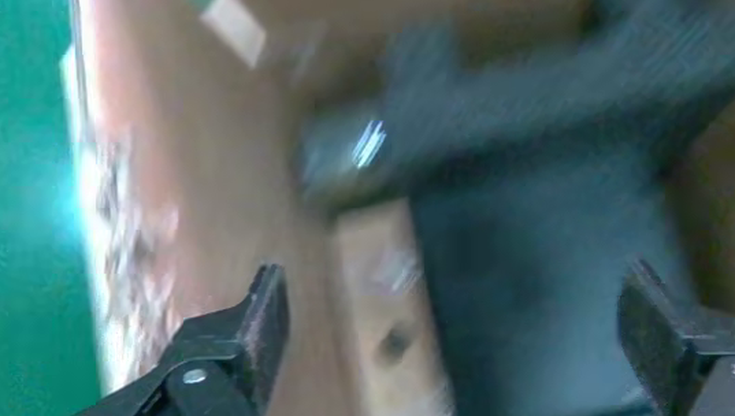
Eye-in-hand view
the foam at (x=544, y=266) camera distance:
0.369 m
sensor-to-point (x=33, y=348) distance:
0.414 m
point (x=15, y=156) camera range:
0.436 m
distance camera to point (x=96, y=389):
0.402 m
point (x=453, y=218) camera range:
0.383 m
